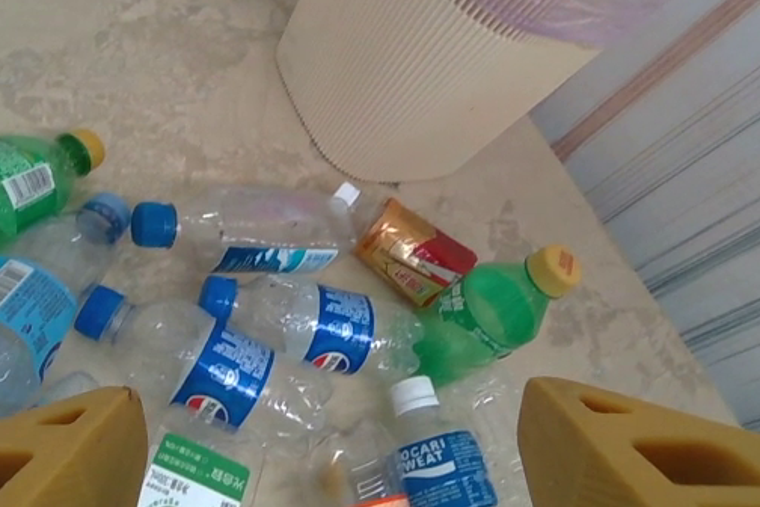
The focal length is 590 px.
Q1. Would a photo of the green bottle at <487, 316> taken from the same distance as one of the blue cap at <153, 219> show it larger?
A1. Yes.

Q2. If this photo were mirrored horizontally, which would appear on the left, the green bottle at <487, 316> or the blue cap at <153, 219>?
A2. The green bottle.

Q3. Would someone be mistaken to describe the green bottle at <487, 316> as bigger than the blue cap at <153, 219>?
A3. No.

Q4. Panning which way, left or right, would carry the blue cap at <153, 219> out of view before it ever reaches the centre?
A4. Right.

